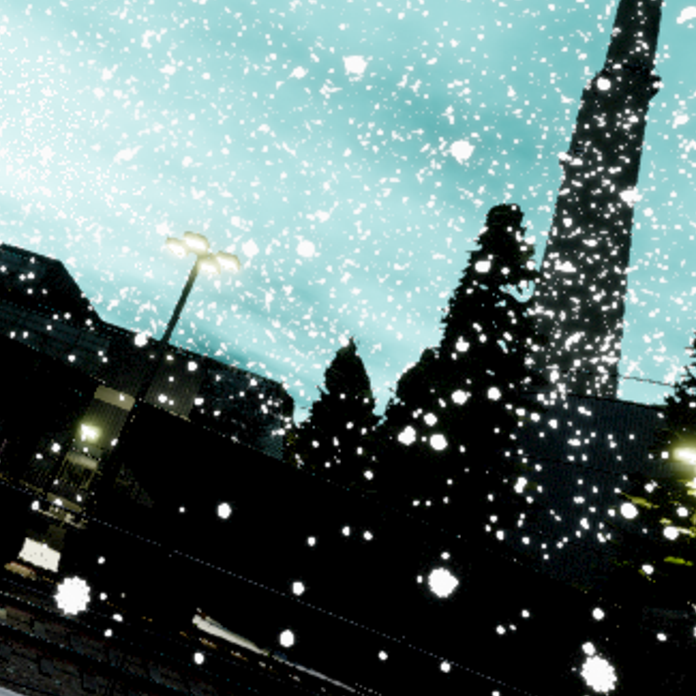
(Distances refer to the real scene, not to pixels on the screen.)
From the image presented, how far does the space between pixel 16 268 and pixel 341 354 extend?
625 inches

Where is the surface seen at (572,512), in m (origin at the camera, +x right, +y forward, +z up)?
(8.70, 31.74, -6.25)

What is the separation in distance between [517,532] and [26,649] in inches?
1000

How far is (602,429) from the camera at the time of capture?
3239 cm

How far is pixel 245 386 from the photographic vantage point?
30.8m

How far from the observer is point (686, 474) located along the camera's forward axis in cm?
2542

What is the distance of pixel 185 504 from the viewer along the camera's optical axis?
1551 centimetres

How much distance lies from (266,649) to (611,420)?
17630 mm

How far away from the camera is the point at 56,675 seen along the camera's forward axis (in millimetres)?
9979

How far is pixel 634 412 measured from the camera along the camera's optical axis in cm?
3209

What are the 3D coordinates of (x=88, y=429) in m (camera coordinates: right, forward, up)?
(-9.36, 24.09, -2.79)

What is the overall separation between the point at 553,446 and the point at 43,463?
70.7 feet

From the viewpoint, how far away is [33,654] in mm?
10417

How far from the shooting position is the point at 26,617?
12220 millimetres

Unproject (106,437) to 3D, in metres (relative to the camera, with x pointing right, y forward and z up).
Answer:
(-8.73, 24.17, -3.07)

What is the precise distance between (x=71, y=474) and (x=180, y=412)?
4383 mm

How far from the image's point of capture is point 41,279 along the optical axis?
29370 mm

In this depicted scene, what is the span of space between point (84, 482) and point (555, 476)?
19.8 metres
